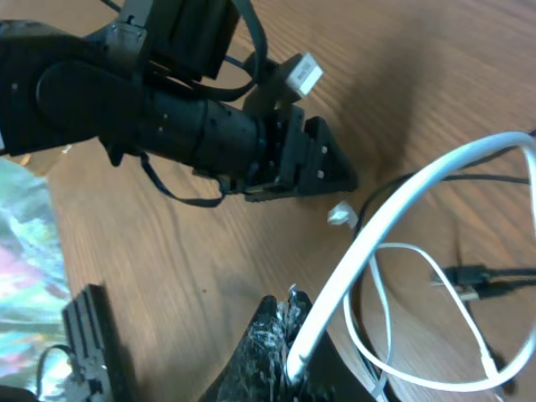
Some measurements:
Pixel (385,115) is 0.0 centimetres above the tabletop.
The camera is 33.1 centimetres above the tabletop.
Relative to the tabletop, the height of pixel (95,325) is 2.0 centimetres.
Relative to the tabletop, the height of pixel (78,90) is 25.7 centimetres.
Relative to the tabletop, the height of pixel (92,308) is 2.0 centimetres.
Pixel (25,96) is 27.4 centimetres above the tabletop.
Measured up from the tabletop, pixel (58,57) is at 27.1 centimetres.
